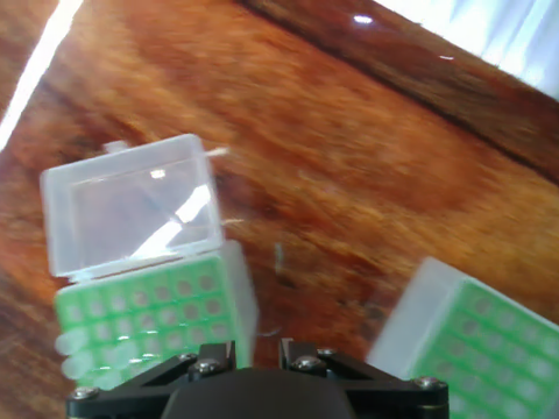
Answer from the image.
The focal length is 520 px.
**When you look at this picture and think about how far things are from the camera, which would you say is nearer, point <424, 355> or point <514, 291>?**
point <424, 355>

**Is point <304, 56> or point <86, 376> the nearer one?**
point <86, 376>

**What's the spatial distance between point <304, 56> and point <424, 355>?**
28 cm

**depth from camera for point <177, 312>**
38 cm

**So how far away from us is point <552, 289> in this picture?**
49 cm

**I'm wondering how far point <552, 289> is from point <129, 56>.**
45 cm

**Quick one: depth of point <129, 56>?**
50 cm

